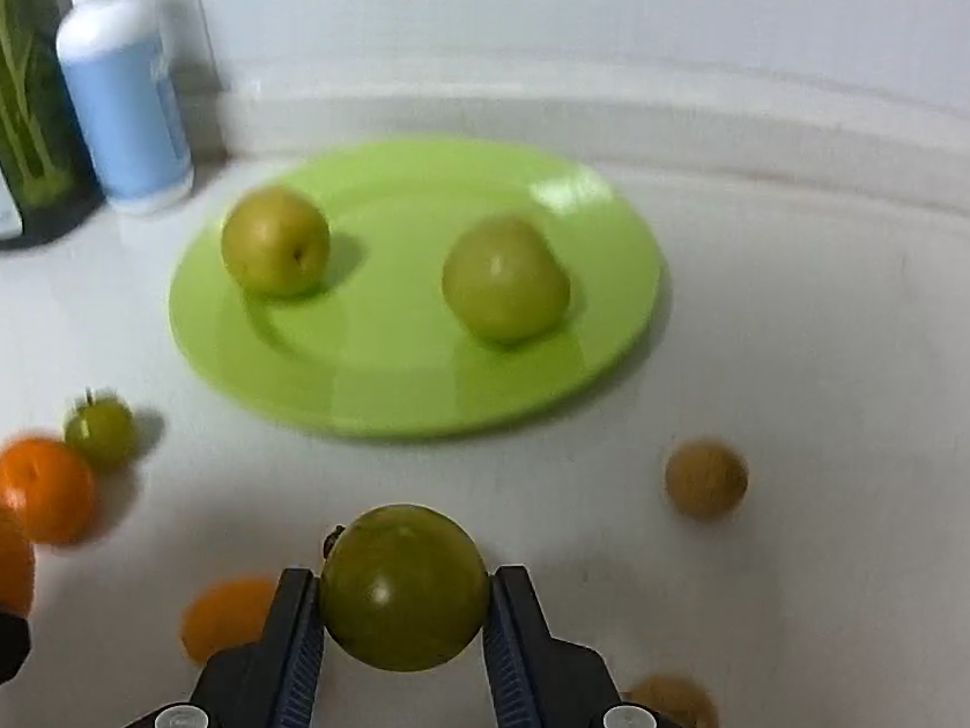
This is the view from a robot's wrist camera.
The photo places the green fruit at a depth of 10.7 cm.
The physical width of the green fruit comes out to 2.8 cm.
